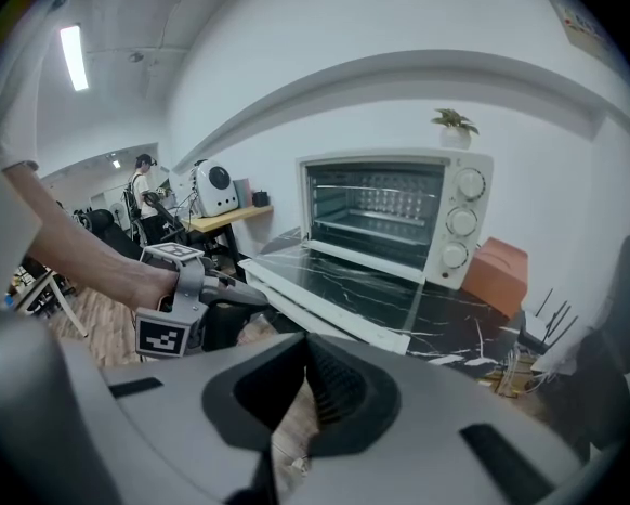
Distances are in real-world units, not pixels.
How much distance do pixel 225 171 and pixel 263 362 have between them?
4.472 ft

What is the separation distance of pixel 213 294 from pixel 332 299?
207 millimetres

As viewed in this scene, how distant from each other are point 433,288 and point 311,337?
1.085 ft

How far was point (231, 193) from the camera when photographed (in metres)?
1.128

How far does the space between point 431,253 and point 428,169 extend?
0.512 feet

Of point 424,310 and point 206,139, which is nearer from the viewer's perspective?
point 424,310

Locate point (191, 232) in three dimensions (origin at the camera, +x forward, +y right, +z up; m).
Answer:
(1.258, -1.125, 0.184)

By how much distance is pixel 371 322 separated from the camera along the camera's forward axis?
0.815 feet

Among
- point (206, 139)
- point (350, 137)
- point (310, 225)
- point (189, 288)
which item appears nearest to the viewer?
point (189, 288)

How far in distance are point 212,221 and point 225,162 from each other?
0.948 meters

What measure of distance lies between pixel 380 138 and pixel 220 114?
1.346 metres

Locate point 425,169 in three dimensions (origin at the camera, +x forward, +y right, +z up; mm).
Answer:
(248, 204, 152)

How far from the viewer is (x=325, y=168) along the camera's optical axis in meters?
0.389

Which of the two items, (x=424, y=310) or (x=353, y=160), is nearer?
(x=424, y=310)

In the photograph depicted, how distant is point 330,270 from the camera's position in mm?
399

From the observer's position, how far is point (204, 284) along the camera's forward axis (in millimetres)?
175

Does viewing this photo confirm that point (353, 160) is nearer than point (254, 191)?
Yes

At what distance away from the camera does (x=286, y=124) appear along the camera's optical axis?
0.927m

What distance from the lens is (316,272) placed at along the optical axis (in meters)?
0.394

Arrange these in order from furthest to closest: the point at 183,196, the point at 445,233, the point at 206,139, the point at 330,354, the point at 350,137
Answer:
the point at 183,196 → the point at 206,139 → the point at 350,137 → the point at 445,233 → the point at 330,354

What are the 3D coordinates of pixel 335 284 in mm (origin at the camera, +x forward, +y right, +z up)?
(348, 44, -69)

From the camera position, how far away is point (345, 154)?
0.307 metres

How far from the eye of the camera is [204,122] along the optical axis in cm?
120.8
